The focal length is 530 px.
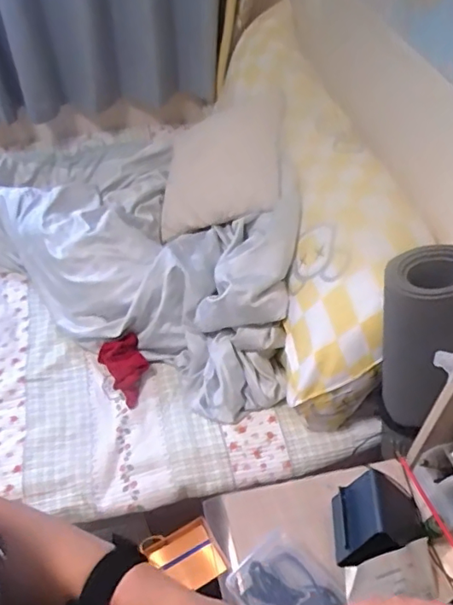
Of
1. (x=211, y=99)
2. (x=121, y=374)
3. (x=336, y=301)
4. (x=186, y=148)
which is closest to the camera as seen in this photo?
(x=336, y=301)

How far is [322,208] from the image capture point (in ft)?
4.241

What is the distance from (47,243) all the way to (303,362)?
2.397ft

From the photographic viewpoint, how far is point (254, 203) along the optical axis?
1440mm

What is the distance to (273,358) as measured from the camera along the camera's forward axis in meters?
1.266

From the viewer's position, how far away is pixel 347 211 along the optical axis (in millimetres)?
1246

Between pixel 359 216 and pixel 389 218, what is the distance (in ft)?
0.240

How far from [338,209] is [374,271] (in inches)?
8.97

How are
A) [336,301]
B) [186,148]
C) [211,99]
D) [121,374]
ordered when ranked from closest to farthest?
[336,301]
[121,374]
[186,148]
[211,99]

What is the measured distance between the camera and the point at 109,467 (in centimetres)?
119.3

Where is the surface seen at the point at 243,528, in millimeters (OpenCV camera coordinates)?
(26, 354, 803)

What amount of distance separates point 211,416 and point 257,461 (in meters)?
0.152

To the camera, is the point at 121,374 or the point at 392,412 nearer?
the point at 392,412

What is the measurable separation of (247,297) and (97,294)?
401 mm

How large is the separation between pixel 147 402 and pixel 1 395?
0.366 meters

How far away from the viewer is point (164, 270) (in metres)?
1.308

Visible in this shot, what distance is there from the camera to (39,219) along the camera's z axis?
1.448 m

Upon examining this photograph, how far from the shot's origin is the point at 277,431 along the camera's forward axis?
1211mm

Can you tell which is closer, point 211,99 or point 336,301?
point 336,301

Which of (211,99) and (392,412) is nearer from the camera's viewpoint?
(392,412)

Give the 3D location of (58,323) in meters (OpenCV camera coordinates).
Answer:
(-0.450, 0.060, 1.420)

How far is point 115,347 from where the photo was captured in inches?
52.63

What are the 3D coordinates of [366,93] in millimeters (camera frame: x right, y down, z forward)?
(348, -516, 1384)
